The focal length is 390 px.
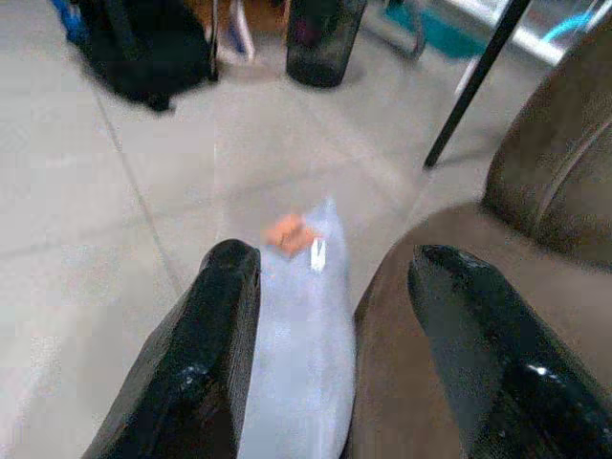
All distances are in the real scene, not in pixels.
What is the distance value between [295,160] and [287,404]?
76.3cm

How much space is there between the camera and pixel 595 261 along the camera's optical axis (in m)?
0.380

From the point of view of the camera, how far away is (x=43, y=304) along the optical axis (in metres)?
0.652

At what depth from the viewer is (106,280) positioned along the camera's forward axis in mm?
698

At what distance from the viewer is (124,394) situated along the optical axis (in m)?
0.060

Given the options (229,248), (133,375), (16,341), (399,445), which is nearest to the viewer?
(133,375)

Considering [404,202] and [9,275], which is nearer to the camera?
[9,275]

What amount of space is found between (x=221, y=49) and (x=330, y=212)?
2.987ft

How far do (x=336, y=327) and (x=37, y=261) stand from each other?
0.637 m

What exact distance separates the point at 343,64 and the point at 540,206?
0.980m

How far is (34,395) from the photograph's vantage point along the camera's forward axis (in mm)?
567

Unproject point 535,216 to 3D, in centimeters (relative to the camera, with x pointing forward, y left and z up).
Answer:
(38.3, -22.5, 1.0)

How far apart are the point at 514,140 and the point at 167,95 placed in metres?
0.901

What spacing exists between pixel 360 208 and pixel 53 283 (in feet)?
2.059

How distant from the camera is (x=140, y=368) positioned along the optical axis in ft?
0.202

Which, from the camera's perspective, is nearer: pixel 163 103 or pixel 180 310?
pixel 180 310

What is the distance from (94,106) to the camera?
38.84 inches

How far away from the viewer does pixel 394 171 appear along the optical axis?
1.009 m

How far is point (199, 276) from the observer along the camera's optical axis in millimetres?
77

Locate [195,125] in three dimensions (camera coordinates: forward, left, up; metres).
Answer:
(1.002, 0.291, 0.261)

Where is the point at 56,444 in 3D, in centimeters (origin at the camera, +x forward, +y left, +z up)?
(53.4, 34.6, -30.0)

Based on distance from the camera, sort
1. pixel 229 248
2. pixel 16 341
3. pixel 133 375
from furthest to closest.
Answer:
pixel 16 341 → pixel 229 248 → pixel 133 375
